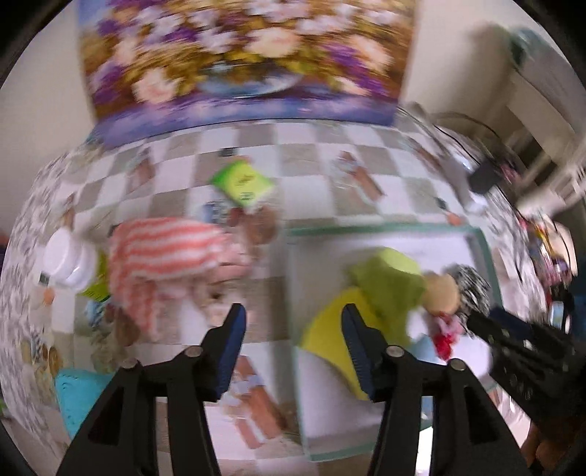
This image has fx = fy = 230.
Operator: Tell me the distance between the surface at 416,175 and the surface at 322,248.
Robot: 21.8 centimetres.
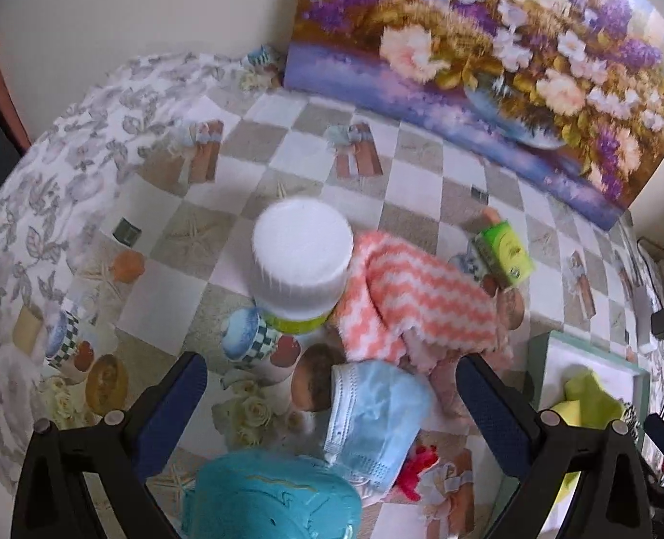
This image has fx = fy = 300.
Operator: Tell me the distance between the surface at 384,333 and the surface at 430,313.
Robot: 3.9 centimetres.
